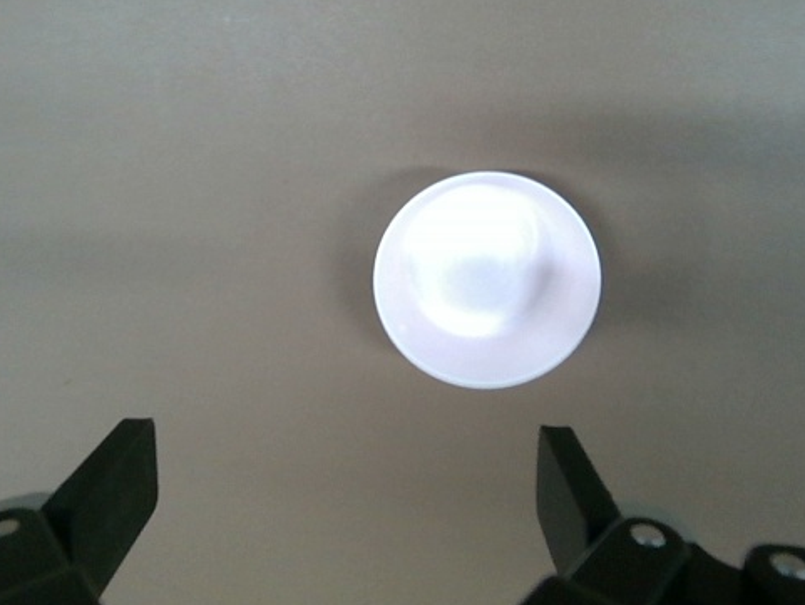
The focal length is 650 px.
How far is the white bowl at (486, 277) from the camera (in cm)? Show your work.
Real size ≈ 12.3 cm
Opposite edges: (374, 279), (599, 279)
Size in the image = 599 - 374 = 225 px
Distance = focal length * real size / size in the image = 650 * 12.3 / 225 = 35.5 cm
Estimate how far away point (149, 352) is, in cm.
41.4
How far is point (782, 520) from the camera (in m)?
0.403
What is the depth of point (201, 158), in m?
0.387
